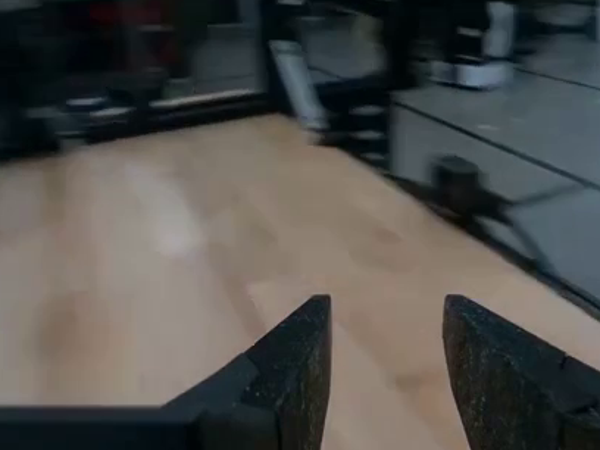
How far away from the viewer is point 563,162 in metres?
2.508

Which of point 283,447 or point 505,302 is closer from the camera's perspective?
point 283,447

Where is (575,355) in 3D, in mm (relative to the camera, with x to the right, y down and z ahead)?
(177, 83, 284)

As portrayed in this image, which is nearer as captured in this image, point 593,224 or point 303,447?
point 303,447

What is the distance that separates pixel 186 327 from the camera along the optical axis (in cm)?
34.5

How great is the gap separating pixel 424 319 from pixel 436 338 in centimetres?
2.0

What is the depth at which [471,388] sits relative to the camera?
0.084 meters

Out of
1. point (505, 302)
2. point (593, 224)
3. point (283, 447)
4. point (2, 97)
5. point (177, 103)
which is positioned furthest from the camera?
point (593, 224)

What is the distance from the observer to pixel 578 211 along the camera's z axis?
207.4cm

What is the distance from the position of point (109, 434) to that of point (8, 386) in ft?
1.084

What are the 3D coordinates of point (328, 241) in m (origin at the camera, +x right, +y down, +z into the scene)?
(0.027, 0.015, 0.431)

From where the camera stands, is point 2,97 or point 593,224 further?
point 593,224

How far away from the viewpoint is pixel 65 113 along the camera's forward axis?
72.4cm

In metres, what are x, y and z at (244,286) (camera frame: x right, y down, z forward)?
(-0.043, 0.049, 0.384)

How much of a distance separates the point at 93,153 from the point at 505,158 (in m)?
2.479

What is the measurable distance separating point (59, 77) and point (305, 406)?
759 mm

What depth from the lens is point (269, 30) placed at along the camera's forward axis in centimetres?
76.5

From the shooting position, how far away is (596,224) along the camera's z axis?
1.958m

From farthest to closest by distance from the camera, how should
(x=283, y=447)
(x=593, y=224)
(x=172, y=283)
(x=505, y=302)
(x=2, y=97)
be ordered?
(x=593, y=224), (x=2, y=97), (x=172, y=283), (x=505, y=302), (x=283, y=447)

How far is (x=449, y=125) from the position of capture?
3.172m

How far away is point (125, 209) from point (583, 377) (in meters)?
0.506

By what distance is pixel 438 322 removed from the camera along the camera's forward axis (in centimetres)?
32.6

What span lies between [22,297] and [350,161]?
0.378 metres
